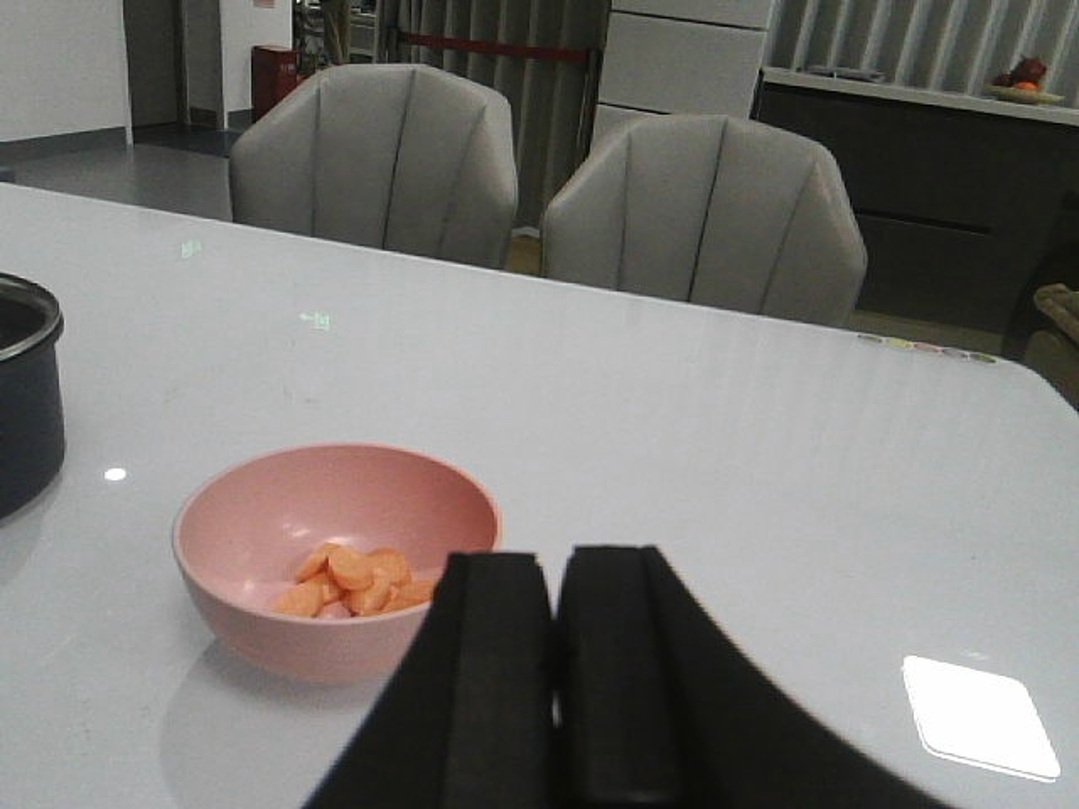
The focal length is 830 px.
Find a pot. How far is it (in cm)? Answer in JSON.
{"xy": [39, 417], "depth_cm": 42.0}
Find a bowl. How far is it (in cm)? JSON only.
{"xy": [253, 523], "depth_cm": 38.4}
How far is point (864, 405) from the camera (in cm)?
69.8
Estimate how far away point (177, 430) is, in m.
0.52
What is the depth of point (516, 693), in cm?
8.1
